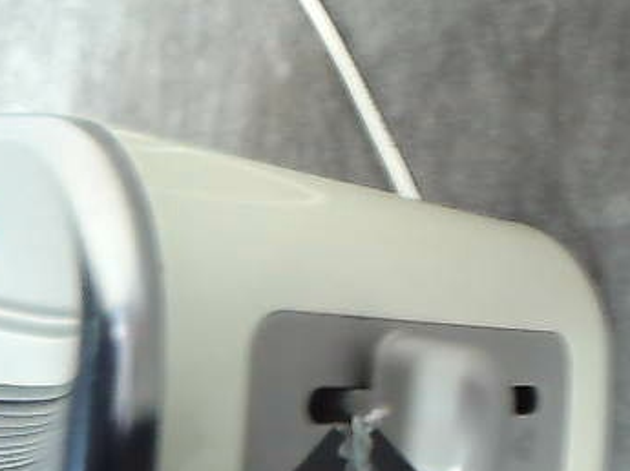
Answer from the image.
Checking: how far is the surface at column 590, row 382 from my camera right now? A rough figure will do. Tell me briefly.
22 centimeters from the camera.
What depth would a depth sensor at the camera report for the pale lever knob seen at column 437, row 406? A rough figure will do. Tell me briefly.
17 centimeters from the camera.
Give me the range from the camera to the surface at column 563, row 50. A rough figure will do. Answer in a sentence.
It's 28 centimeters away.
